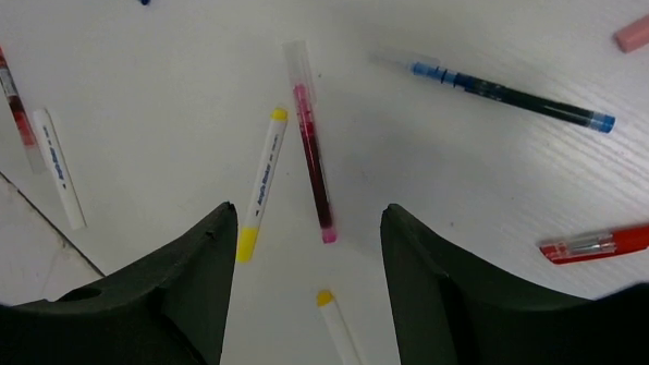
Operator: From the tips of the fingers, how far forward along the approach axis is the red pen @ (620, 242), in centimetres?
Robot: It's 3 cm.
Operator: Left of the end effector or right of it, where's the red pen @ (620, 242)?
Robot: I'd say right.
